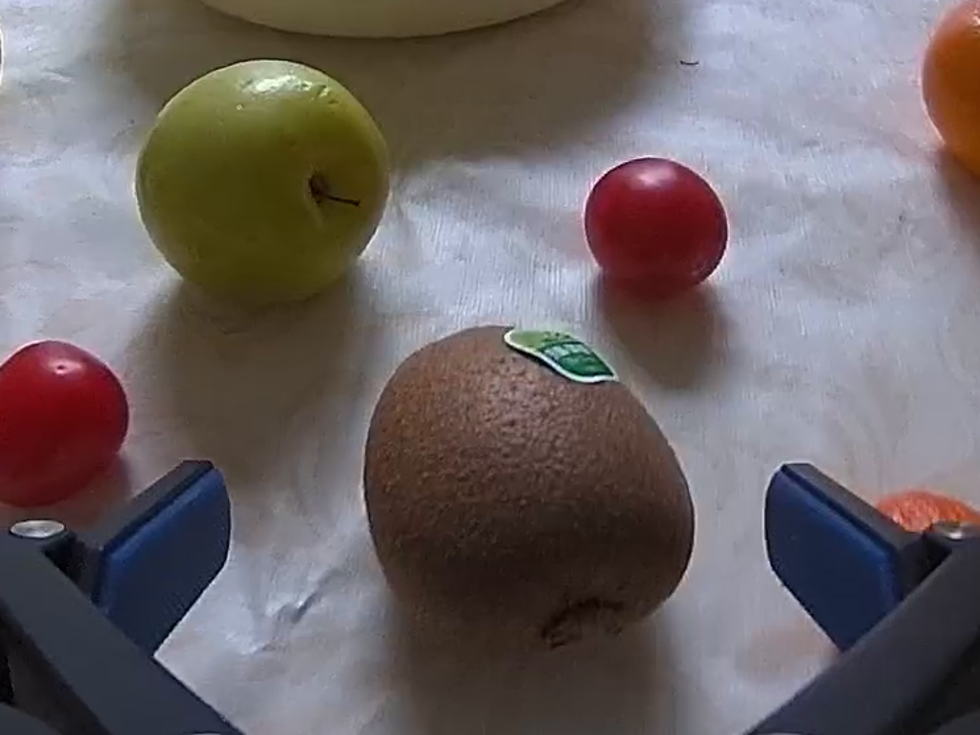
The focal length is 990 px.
I need the width of the kiwi at pixel (526,494). A rough figure will do.
=> Approx. 5 centimetres.
